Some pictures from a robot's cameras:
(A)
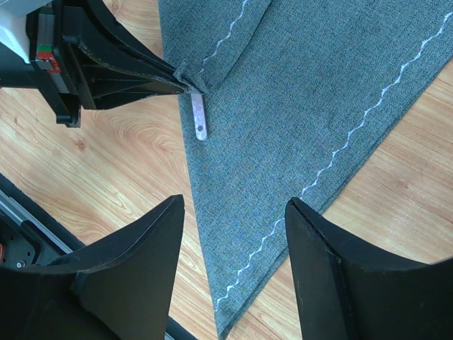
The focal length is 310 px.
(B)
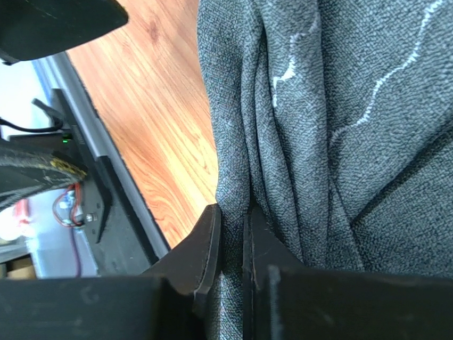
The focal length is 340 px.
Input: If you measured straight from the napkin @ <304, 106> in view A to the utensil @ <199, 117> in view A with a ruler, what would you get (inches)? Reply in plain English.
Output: Just about 4.3 inches.
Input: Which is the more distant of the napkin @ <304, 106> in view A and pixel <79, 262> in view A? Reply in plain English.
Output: The napkin @ <304, 106> in view A is the more distant one.
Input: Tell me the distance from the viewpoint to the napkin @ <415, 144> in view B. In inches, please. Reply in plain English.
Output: Its depth is about 3.8 inches.
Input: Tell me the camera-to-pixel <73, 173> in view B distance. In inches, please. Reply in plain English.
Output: It's 4.2 inches away.
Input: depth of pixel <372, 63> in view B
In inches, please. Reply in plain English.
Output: It's roughly 4.1 inches from the lens.
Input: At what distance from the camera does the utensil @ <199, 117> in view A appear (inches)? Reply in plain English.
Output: Roughly 12.7 inches from the viewpoint.
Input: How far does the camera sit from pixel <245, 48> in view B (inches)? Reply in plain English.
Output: Its depth is about 4.9 inches.
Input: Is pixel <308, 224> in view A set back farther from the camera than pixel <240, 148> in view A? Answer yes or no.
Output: no
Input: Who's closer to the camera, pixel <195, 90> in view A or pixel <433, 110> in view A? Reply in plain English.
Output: That would be pixel <433, 110> in view A.
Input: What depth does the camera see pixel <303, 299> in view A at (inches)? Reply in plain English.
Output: The depth is 4.3 inches.
